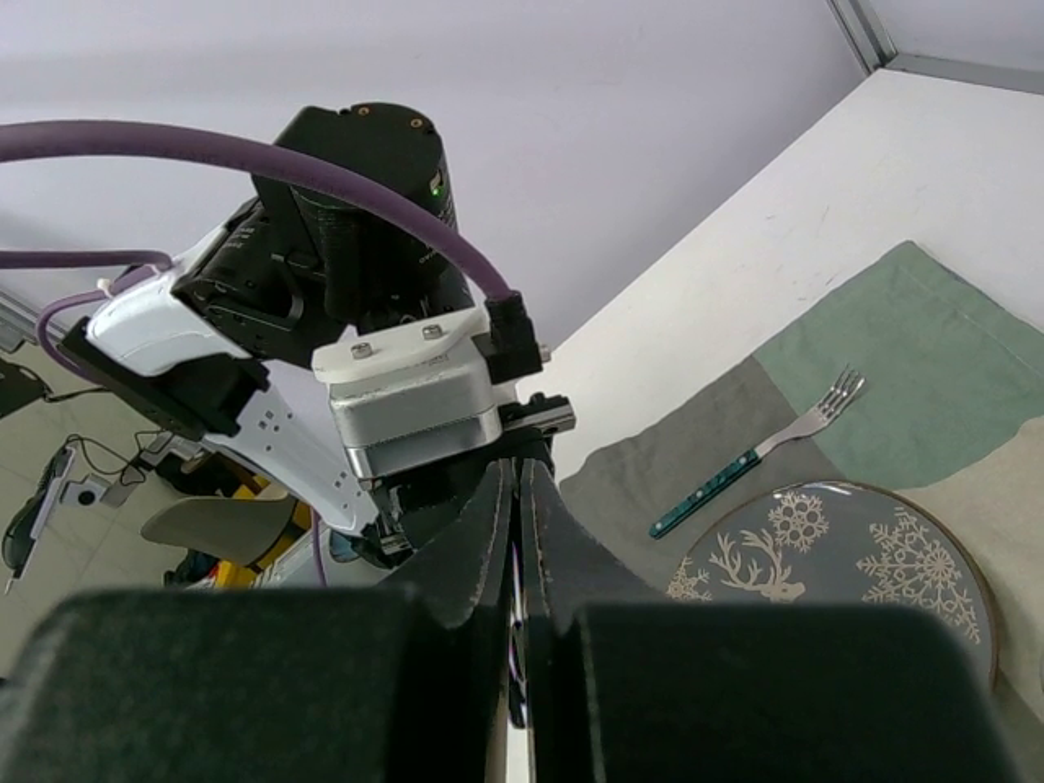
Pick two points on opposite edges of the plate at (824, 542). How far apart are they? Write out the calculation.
True size: about 18.2 cm
Edge pixels: (714, 527), (990, 602)
Size in pixels = sqrt((990 - 714)^2 + (602 - 527)^2) = 286 px
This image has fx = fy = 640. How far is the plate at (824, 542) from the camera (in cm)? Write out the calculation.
Distance = focal length * true size / size in pixels = 640 * 18.2 / 286 = 40.7 cm
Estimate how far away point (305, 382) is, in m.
0.986
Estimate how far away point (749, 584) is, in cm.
45.5
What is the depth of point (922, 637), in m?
0.033
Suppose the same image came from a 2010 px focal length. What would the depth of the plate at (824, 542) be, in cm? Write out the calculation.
Distance = focal length * true size / size in pixels = 2010 * 18.2 / 286 = 127.9 cm
